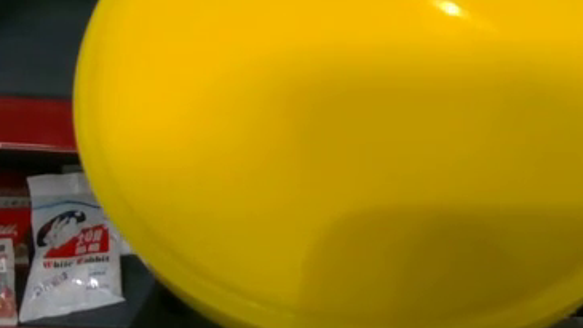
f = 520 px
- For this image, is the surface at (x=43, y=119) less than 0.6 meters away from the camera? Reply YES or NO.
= YES
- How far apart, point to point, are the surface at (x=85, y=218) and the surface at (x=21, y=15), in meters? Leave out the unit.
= 0.368
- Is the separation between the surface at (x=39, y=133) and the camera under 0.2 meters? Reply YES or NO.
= NO
